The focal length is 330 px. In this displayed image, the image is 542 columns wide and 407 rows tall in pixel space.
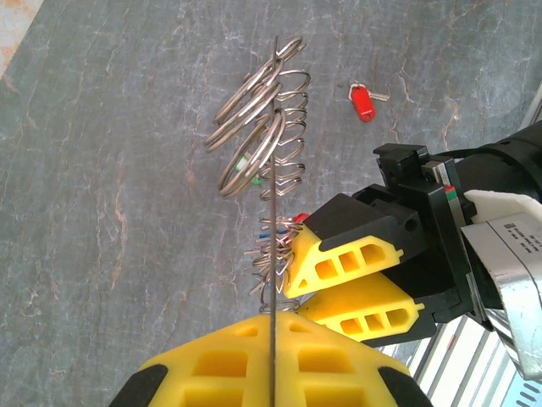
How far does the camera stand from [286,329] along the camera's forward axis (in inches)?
3.14

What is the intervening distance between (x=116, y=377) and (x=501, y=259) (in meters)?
0.49

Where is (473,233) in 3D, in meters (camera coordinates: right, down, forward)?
(0.076, 0.011, 0.122)

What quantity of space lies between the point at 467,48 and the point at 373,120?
6.16 inches

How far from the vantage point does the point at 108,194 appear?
46.9 cm

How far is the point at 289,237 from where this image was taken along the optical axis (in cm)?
18.2

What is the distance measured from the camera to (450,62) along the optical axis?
439mm

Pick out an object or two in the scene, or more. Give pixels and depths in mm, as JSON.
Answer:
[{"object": "red key", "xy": [363, 103], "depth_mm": 439}]

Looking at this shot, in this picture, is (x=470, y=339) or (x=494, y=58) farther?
(x=494, y=58)

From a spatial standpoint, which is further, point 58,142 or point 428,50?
point 58,142

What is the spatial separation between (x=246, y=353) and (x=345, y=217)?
11.2 centimetres

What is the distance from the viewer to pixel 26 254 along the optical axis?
0.47 meters

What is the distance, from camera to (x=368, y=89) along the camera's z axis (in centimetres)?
44.6

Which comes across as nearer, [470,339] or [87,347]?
[470,339]

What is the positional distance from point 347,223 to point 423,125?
1.106 feet

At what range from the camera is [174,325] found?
44.1cm

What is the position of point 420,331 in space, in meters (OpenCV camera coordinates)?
(0.078, 0.064, 0.167)

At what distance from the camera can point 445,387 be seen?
0.40 m
